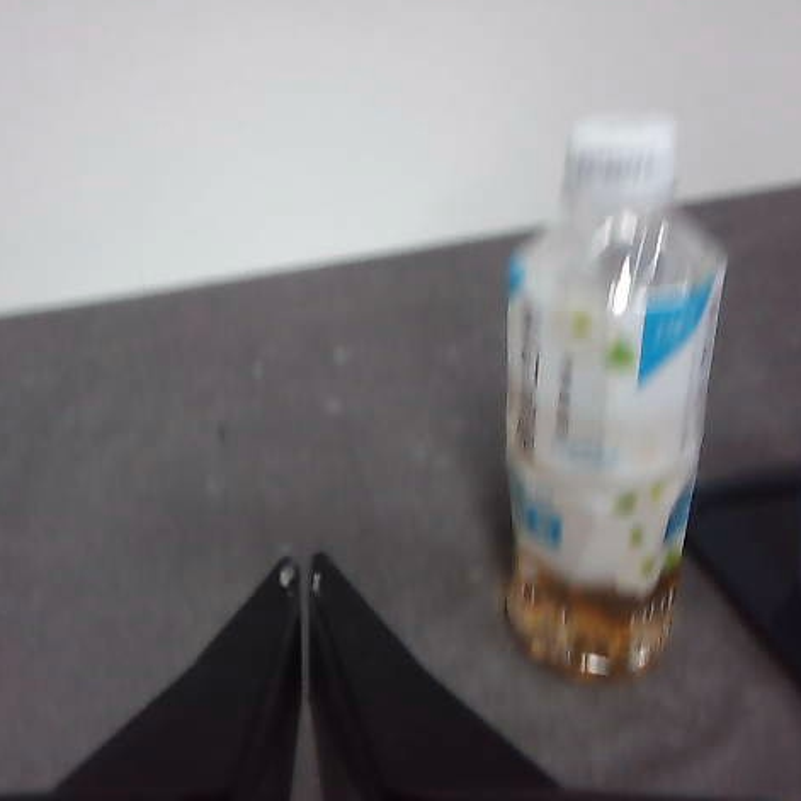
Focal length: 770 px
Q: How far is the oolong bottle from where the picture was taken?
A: 22.9 cm
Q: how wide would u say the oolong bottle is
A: 6.1 cm
